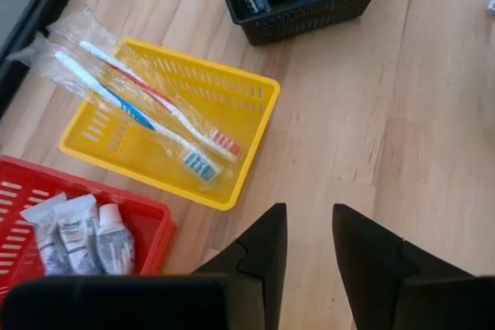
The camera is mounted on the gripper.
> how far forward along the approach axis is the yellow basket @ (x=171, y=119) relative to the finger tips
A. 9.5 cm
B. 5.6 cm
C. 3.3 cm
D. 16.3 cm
D.
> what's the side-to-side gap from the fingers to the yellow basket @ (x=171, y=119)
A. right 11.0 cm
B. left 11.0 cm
B.
